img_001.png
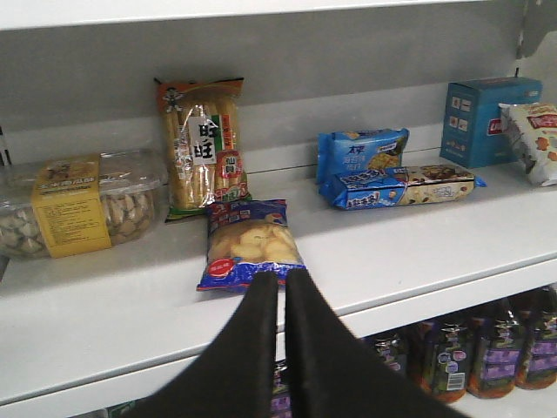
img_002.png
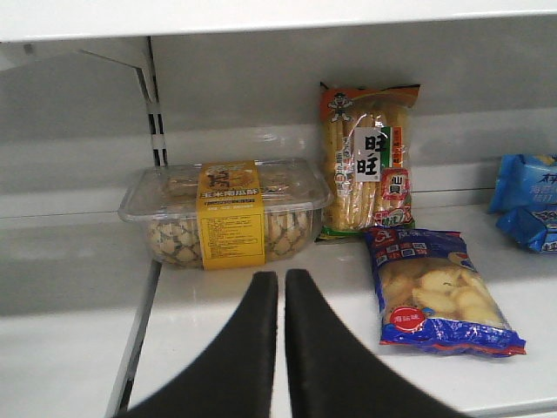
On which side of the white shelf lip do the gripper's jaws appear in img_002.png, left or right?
Right.

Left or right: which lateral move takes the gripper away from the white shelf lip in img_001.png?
Right.

